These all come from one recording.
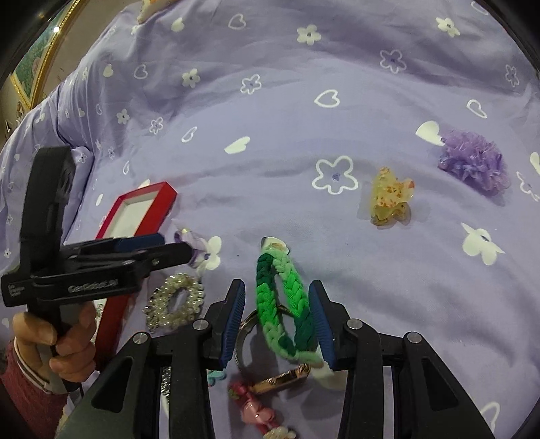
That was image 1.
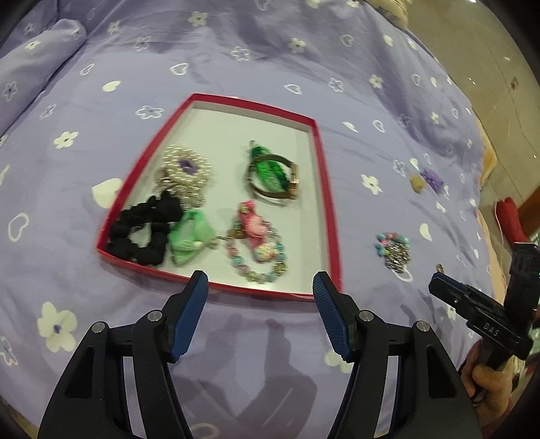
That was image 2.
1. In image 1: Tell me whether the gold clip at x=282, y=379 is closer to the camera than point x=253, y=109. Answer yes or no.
Yes
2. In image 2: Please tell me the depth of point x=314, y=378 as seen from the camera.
~12.1 cm
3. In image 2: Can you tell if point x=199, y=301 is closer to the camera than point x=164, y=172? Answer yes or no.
Yes
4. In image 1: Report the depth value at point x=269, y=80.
~28.5 cm
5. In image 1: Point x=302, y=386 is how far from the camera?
~10.8 cm
